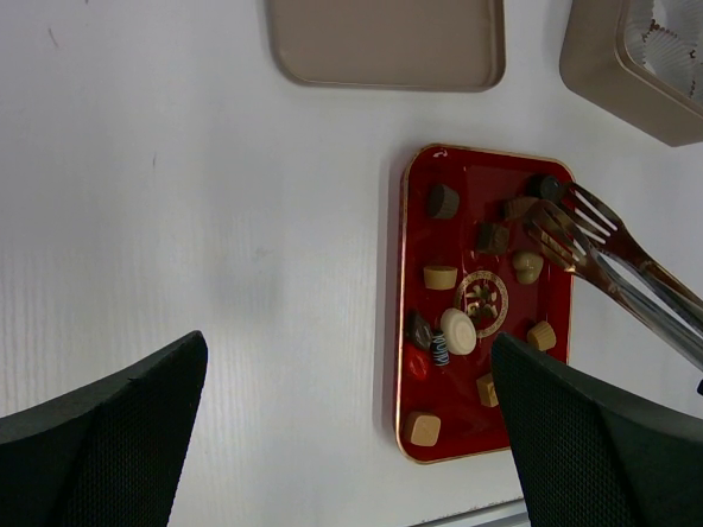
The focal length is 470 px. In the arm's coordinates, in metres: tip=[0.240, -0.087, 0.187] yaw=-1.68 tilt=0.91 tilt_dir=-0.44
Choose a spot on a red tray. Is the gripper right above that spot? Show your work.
Red tray: pixel (485, 177)
Where the gripper would land: (248, 307)
Gap right in the image ≈ 0.186 m
Gap up in the image ≈ 0.099 m
Image right, in the arm's axes = (cos(yaw), sin(yaw)) = (cos(-1.68), sin(-1.68)) = (-0.109, -0.994)
Image up, in the arm's axes = (-sin(yaw), cos(yaw)) = (0.994, -0.109)
Move = gap right × image right + gap up × image up = 0.186 × (-0.109, -0.994) + 0.099 × (0.994, -0.109) = (0.078, -0.196) m
Target = tip + move = (0.240, -0.087) + (0.078, -0.196) = (0.318, -0.283) m
Distance to move = √(0.078² + (-0.196)²) = 0.211 m
Lined up (within 0.02 m)? 0.211 ≥ 0.02, so no
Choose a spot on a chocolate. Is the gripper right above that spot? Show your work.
Chocolate: pixel (443, 201)
Where the gripper would land: (248, 307)
Gap right in the image ≈ 0.136 m
Gap up in the image ≈ 0.074 m
Image right, in the arm's axes = (cos(yaw), sin(yaw)) = (cos(-1.68), sin(-1.68)) = (-0.109, -0.994)
Image up, in the arm's axes = (-sin(yaw), cos(yaw)) = (0.994, -0.109)
Move = gap right × image right + gap up × image up = 0.136 × (-0.109, -0.994) + 0.074 × (0.994, -0.109) = (0.059, -0.143) m
Target = tip + move = (0.240, -0.087) + (0.059, -0.143) = (0.299, -0.230) m
Distance to move = √(0.059² + (-0.143)²) = 0.155 m
Lined up (within 0.02 m)? 0.155 ≥ 0.02, so no
